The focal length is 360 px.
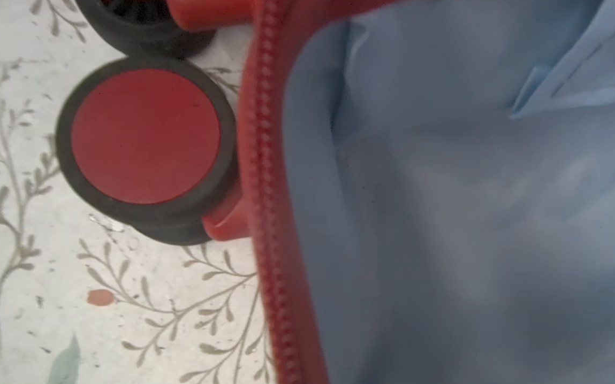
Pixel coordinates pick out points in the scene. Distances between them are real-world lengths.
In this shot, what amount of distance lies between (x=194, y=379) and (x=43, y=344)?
0.06 metres

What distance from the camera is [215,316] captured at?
17.3 centimetres

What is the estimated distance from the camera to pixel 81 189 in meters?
0.13

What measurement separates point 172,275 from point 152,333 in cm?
2.6

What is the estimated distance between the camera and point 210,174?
0.13 metres

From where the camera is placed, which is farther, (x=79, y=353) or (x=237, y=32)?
(x=237, y=32)

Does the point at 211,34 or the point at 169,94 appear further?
the point at 211,34

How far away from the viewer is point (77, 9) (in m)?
0.19

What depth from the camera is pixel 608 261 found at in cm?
16.9

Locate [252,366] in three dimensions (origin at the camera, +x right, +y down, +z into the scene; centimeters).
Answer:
(-2.6, 7.9, 17.1)

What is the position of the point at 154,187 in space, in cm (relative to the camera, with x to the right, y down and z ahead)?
(-5.0, 0.0, 12.9)

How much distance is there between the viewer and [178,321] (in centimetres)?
17.1

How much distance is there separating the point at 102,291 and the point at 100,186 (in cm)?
6.4

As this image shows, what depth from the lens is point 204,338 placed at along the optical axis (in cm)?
17.1

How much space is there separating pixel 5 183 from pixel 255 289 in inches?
4.42

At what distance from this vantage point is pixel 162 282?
0.17 meters

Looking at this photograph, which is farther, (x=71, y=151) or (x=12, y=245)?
(x=12, y=245)
